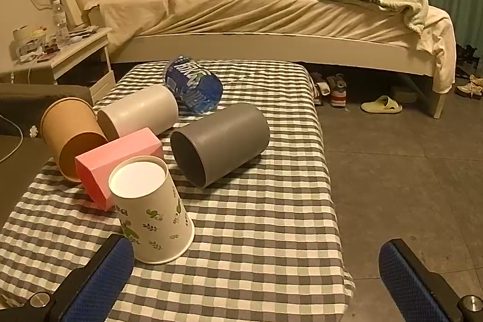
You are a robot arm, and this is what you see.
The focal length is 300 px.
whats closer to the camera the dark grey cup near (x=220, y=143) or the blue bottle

dark grey cup

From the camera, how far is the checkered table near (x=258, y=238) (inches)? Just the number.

10.9

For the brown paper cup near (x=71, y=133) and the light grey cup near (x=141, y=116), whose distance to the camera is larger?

light grey cup

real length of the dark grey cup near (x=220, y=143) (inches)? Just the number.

4.6

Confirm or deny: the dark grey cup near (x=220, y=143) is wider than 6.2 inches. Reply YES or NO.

NO

